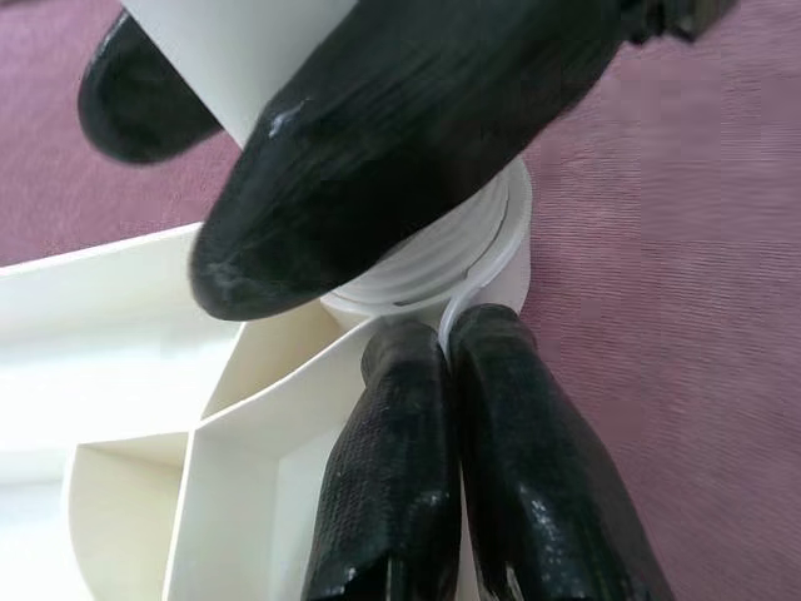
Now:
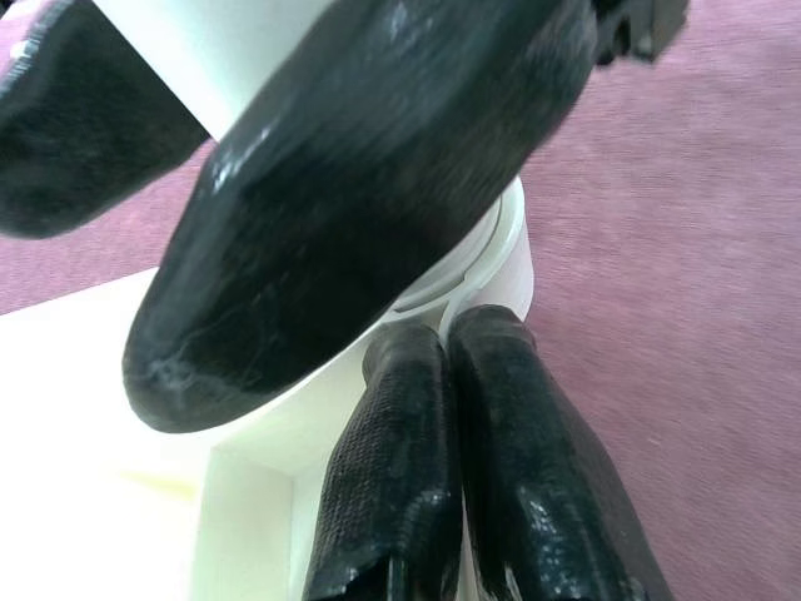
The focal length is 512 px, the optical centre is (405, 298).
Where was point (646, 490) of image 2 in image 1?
[731, 464]
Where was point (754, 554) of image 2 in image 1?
out of view
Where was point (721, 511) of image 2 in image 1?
out of view
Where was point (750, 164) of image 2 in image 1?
out of view
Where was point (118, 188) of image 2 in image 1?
moved
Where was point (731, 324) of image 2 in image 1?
out of view
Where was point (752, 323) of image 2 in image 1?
out of view
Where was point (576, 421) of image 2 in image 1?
on the gripper
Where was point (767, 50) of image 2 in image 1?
out of view
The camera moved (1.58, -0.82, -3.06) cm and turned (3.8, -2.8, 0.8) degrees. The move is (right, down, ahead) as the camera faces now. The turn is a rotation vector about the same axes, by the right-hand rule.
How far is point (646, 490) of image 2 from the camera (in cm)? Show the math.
Match in image 1: (731, 464)
Lens distortion: small
Corrected for the turn = (731, 464) rotated by (-3.8, 2.8, -0.8) degrees = (779, 504)
Shift in x = 779 - 646 = 133 px
Pixels from centre = 779 - 405 = 374 px
Depth = (focal length * move right - pixels from centre * move ahead) / shift = (512 * 1.58 - 374 * (-3.06)) / 133 = (808.96 - (-1144.44)) / 133 = 1953.4 / 133 = 14.7 cm
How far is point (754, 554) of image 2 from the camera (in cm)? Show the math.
Match in image 1: out of view, so can't triangulate
Depth: about 13.1 cm
